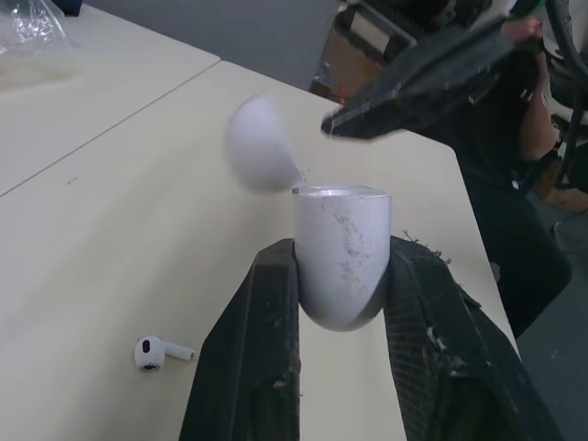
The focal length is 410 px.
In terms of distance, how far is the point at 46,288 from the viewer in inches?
9.16

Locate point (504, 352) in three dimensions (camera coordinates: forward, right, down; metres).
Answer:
(0.062, 0.032, 0.020)

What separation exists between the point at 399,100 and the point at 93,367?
19.1 centimetres

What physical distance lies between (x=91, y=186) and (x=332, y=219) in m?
0.286

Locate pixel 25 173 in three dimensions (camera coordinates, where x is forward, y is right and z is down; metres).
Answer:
(0.305, -0.197, -0.035)

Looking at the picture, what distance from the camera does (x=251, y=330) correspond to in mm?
67

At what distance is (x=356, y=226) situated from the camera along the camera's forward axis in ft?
0.261

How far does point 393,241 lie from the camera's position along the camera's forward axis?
89 millimetres

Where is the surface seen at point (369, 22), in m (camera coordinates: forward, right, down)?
(0.157, 0.029, -0.077)

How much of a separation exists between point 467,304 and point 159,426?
17.3 centimetres

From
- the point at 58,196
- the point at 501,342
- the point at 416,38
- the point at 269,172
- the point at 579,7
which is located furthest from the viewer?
the point at 58,196

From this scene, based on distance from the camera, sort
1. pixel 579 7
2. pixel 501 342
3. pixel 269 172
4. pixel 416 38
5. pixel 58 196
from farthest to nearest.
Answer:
pixel 58 196 → pixel 579 7 → pixel 416 38 → pixel 269 172 → pixel 501 342

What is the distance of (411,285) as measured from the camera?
0.074m

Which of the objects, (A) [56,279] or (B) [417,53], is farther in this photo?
(A) [56,279]

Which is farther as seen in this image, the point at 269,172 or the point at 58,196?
the point at 58,196

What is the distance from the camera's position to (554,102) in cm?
25.3

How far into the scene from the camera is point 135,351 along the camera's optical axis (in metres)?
0.214

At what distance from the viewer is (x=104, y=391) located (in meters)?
0.197

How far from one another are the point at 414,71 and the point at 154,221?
0.240 meters

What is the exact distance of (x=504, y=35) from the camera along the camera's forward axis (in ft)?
0.408

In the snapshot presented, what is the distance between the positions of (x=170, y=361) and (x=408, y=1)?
0.664 ft

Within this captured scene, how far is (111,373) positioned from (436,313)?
0.189 m

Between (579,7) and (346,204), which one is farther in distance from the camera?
(579,7)
